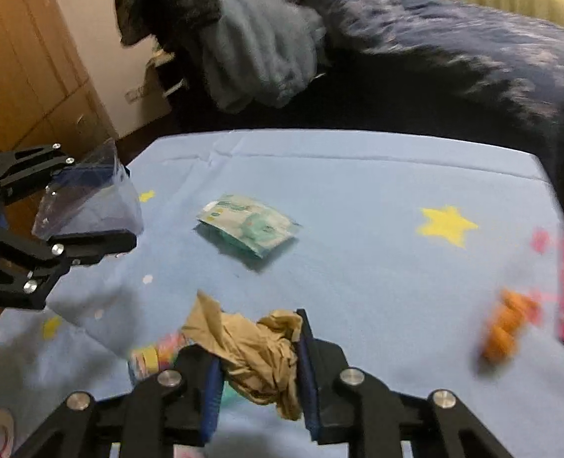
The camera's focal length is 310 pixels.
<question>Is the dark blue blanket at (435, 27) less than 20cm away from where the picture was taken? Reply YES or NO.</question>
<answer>NO</answer>
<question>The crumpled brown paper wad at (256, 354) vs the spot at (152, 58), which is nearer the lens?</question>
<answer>Of the two, the crumpled brown paper wad at (256, 354) and the spot at (152, 58), the one nearest the camera is the crumpled brown paper wad at (256, 354).</answer>
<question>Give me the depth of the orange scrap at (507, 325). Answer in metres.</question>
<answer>Measured from the camera, the orange scrap at (507, 325) is 0.127m away.</answer>
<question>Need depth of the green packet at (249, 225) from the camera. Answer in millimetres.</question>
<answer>The green packet at (249, 225) is at a depth of 236mm.</answer>
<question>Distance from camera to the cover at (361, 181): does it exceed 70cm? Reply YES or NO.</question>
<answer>NO</answer>
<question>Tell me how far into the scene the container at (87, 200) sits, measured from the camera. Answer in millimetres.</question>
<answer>The container at (87, 200) is at a depth of 145mm.</answer>
